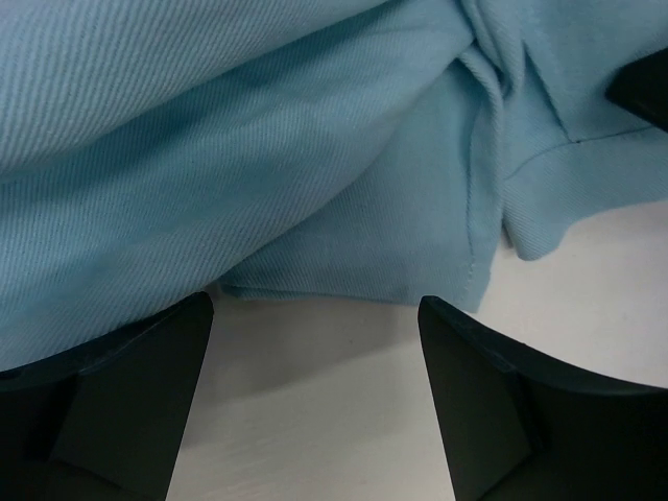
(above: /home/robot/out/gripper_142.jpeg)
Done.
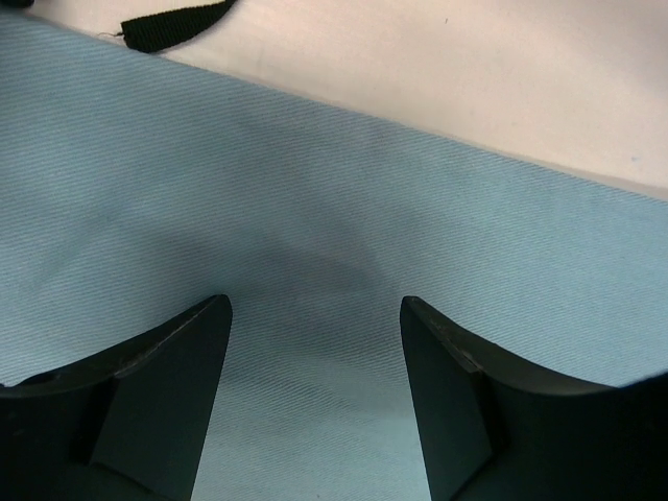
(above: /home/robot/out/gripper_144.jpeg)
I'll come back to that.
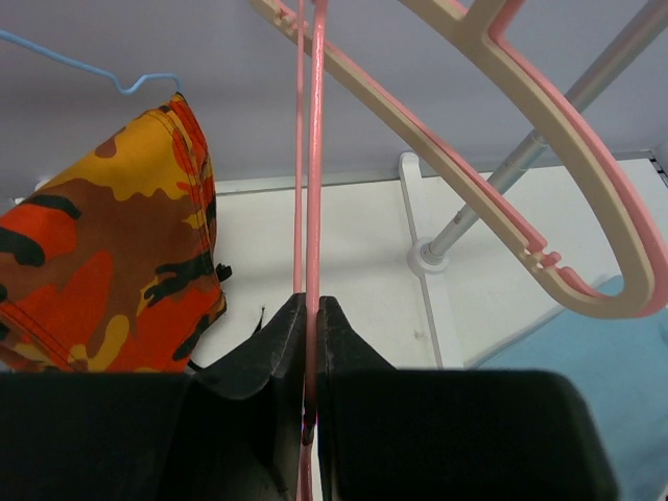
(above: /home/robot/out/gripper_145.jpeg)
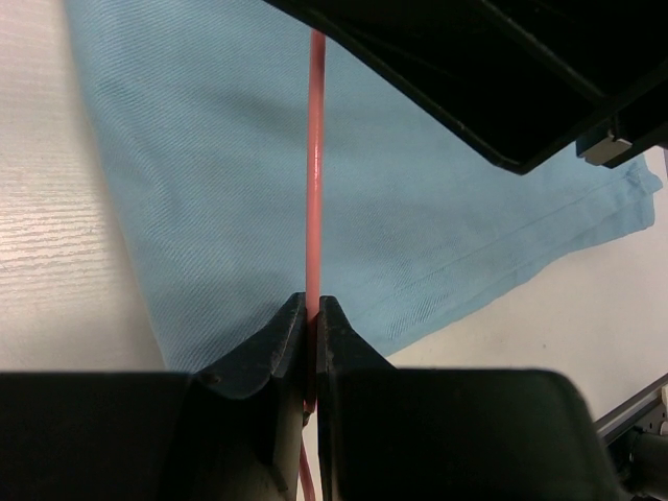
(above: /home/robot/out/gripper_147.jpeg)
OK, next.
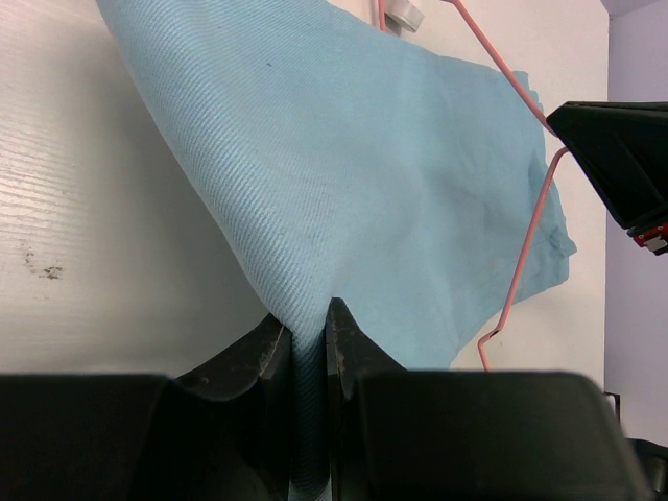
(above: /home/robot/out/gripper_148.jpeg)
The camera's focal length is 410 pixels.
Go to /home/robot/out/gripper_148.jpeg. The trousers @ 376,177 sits 0.279 metres from the camera.
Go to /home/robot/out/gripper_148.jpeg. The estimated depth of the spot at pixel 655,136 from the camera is 0.209 metres.
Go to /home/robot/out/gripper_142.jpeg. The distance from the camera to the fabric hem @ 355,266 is 0.160 metres.
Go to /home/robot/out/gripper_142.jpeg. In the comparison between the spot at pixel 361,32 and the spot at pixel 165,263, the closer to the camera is the spot at pixel 165,263.
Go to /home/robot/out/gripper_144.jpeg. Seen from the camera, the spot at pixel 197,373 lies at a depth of 0.116 metres.
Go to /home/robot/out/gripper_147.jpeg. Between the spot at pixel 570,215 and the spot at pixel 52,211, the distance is 0.409 metres.
